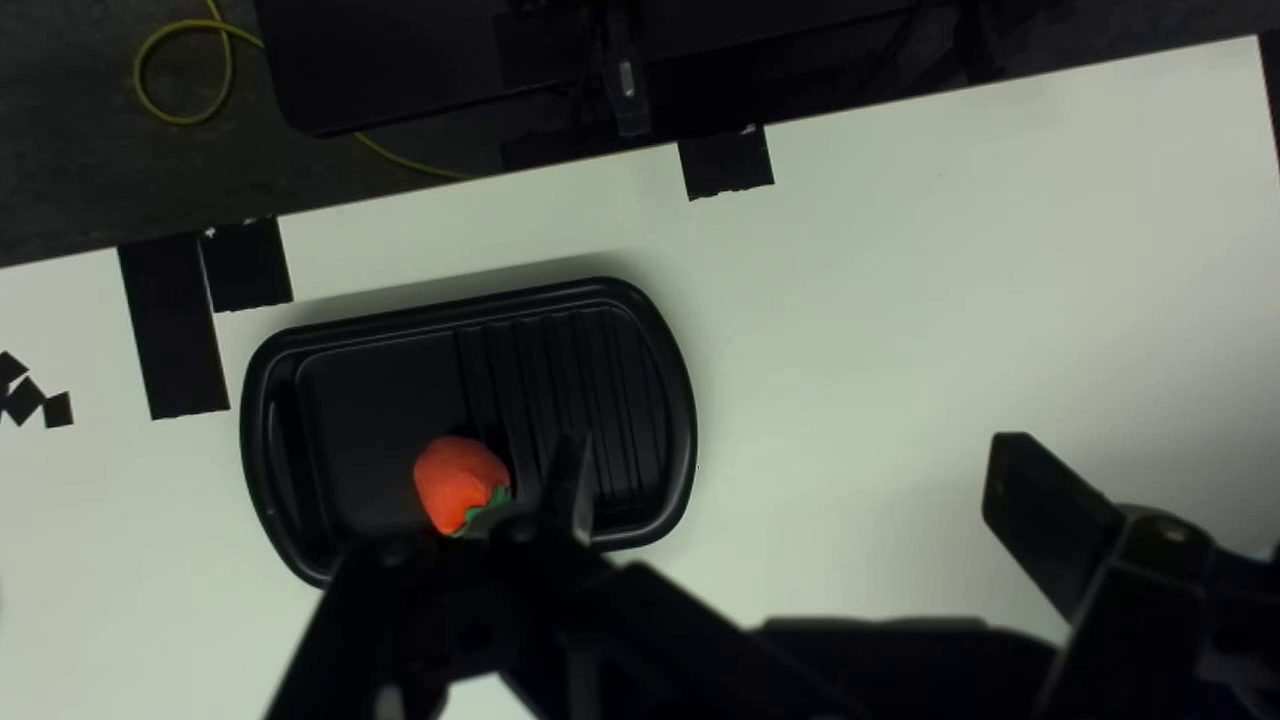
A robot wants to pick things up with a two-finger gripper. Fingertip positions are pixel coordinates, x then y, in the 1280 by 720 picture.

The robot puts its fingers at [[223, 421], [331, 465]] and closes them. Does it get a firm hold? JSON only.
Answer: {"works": false, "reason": "slips"}

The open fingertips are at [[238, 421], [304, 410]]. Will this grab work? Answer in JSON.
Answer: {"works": true}

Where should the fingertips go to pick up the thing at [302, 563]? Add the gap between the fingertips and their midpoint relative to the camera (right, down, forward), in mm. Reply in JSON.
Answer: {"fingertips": [[445, 282], [457, 345]], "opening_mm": 36, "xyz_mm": [-110, -28, 420]}

